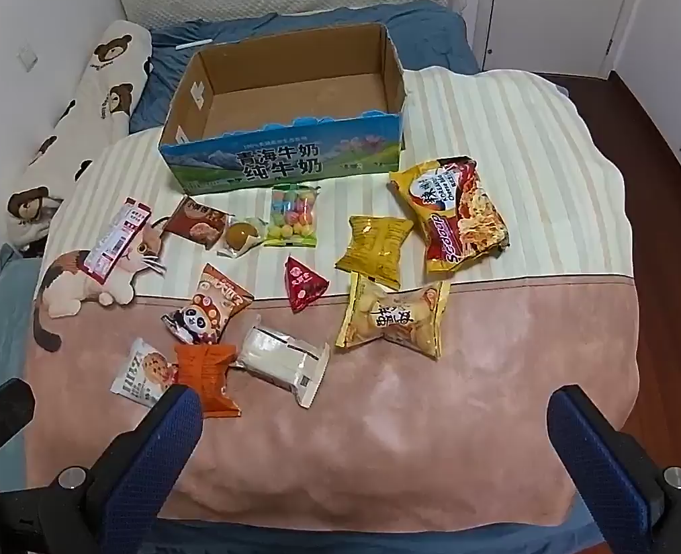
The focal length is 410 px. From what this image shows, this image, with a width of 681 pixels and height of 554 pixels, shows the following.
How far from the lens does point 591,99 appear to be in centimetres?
181.4

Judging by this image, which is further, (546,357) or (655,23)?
(655,23)

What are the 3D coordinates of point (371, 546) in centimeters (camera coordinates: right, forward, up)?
(4.3, 59.4, -46.4)

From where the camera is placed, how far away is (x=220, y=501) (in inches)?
17.73

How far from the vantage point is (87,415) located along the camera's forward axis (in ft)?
1.517

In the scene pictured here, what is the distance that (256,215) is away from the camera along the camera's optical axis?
0.585m

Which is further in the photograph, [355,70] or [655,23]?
[655,23]

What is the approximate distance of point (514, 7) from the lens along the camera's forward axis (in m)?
1.461

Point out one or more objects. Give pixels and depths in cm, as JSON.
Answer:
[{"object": "orange packet", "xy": [207, 373], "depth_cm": 46.1}, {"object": "yellow-red noodle bag", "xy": [455, 216], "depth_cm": 48.3}, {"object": "candy bag", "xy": [296, 214], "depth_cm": 56.2}, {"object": "white wafer pack", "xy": [286, 358], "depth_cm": 47.3}]

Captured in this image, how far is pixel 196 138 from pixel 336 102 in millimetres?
245

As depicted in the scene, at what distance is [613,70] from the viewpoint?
1789mm

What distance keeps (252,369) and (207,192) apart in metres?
0.284

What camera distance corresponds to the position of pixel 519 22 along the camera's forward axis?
1526 mm

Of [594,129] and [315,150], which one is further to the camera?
[594,129]

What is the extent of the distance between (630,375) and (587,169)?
1.001 feet

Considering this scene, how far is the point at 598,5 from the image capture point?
1.361 m

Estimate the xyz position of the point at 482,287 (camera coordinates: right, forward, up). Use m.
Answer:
(0.169, 0.470, -0.013)

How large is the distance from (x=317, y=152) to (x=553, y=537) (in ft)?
2.577
